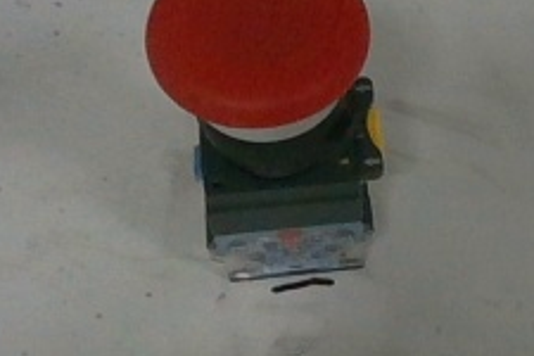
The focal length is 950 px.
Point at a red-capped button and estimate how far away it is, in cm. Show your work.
Position in the image: (257, 41)
Opposite edges: (148, 34), (369, 34)
Apparent span = 369 - 148 = 221 px
Actual span ≈ 3.8 cm
Depth = focal length * actual span / apparent span = 950 * 3.8 / 221 = 16.3 cm
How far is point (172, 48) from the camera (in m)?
0.16
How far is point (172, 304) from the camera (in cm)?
22.1
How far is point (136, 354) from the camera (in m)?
0.22
